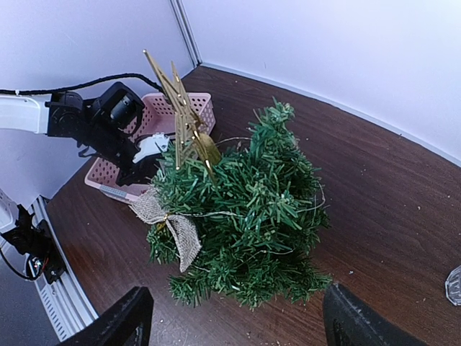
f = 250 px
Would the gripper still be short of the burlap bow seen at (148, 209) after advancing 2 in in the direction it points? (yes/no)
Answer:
Yes.
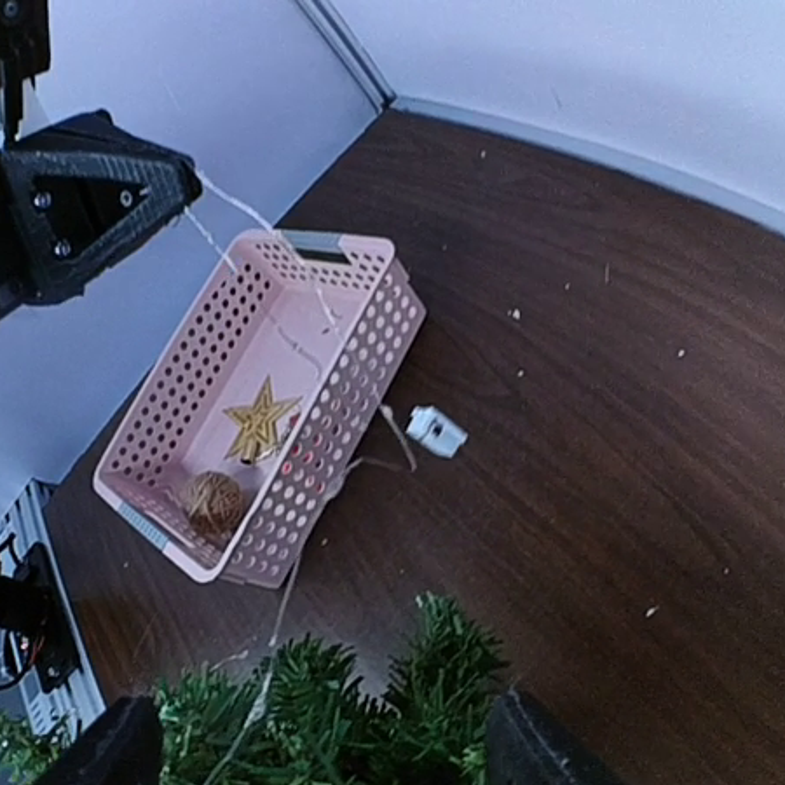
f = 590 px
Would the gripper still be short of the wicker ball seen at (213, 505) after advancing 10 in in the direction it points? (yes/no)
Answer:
Yes.
